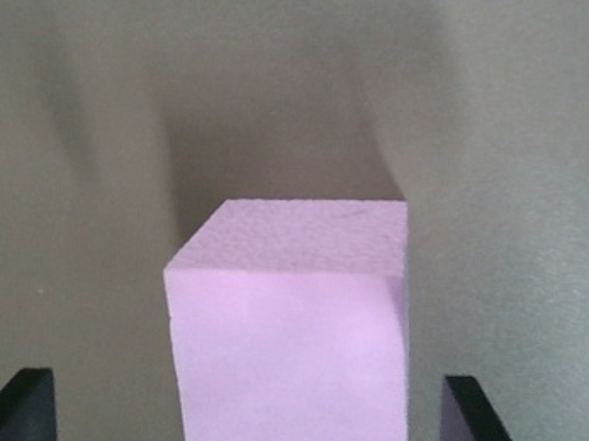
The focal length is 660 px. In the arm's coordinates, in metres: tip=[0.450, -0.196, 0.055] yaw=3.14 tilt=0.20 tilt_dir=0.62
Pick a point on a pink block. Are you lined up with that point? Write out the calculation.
Pink block: pixel (289, 372)
Going straight down, the gripper lands at: (253, 398)
Error right in the image ≈ 0.009 m
Error up in the image ≈ 0.009 m
Image right, in the arm's axes = (cos(yaw), sin(yaw)) = (cos(3.14), sin(3.14)) = (-1.000, 0.002)
Image up, in the arm's axes = (-sin(yaw), cos(yaw)) = (-0.002, -1.000)
Move = error right * image right + error up * image up = 0.009 * (-1.000, 0.002) + 0.009 * (-0.002, -1.000) = (-0.009, -0.009) m
New position = tip + move = (0.450, -0.196) + (-0.009, -0.009) = (0.441, -0.205) m
Distance to move = sqrt((-0.009)^2 + (-0.009)^2) = 0.013 m
Lined up (within 0.02 m)? 0.013 < 0.02, so yes
